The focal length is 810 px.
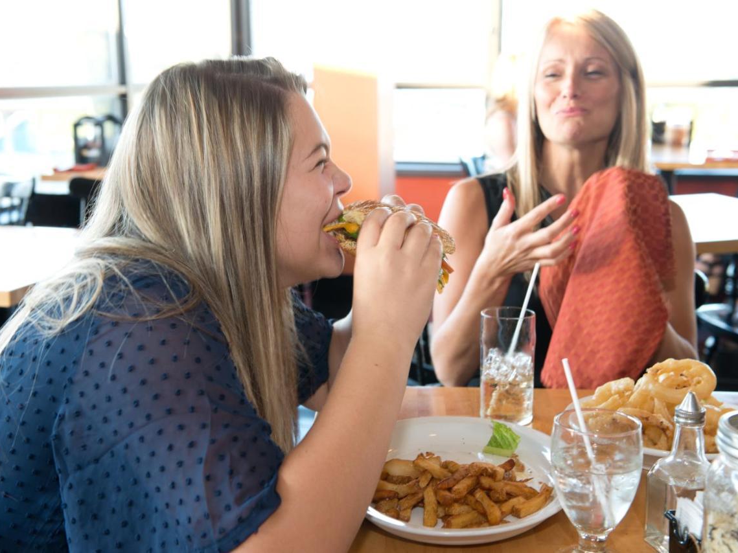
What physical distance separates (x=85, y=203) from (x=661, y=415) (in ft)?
11.1

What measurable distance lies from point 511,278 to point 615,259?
37 centimetres

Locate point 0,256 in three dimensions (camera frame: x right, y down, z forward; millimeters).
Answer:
(-1301, -70, 2844)

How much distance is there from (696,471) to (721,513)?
8.6 inches

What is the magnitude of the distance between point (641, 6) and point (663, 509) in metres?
6.06

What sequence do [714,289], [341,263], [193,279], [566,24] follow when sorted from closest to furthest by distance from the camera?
[193,279], [341,263], [566,24], [714,289]

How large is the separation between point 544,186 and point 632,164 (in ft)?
0.80

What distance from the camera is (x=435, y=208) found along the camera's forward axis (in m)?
6.89

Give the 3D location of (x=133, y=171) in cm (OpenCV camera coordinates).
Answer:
(-33, -15, 113)

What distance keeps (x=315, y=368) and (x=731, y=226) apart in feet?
8.17

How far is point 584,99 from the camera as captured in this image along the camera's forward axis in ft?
6.96

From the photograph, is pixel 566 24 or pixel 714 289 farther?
pixel 714 289

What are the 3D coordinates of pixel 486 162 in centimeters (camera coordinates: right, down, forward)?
(66, -64, 454)

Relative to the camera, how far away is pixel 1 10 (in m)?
4.92

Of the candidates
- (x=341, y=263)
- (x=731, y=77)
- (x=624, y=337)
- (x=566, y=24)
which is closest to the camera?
(x=341, y=263)

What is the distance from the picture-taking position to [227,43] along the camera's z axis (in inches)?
276

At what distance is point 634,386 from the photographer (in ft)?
4.37

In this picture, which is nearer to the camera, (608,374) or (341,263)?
(341,263)

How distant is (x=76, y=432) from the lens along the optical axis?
3.09 ft

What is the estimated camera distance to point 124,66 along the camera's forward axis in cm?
618

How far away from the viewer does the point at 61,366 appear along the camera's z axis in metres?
0.98

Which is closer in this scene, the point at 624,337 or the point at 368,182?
the point at 624,337

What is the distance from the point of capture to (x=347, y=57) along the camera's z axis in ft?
21.3
